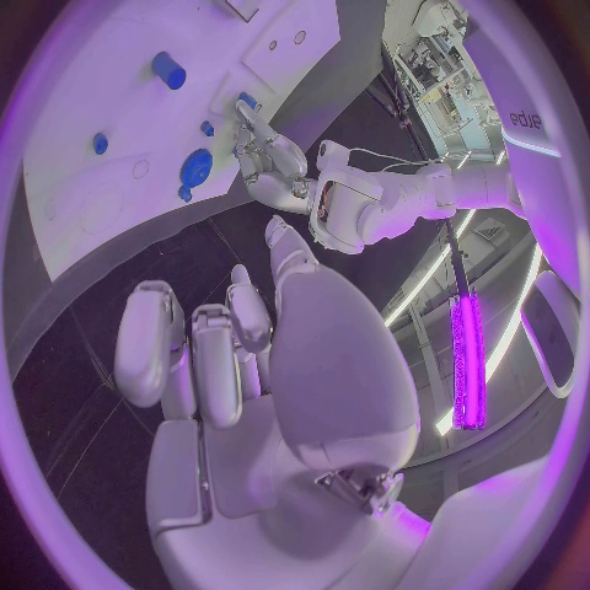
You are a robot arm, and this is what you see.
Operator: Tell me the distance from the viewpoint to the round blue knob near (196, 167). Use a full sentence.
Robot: The round blue knob near (196, 167) is at a depth of 20.6 cm.
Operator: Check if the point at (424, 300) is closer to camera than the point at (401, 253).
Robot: no
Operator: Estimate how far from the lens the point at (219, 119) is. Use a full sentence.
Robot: From the viewpoint of this photo, the point at (219, 119) is 18.2 cm away.
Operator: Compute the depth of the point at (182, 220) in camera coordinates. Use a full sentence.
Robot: The point at (182, 220) appears at a camera distance of 30.7 cm.
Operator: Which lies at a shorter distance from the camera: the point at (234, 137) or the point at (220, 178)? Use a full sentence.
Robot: Looking at the point at (234, 137) and the point at (220, 178), what sits nearer the lens is the point at (234, 137).
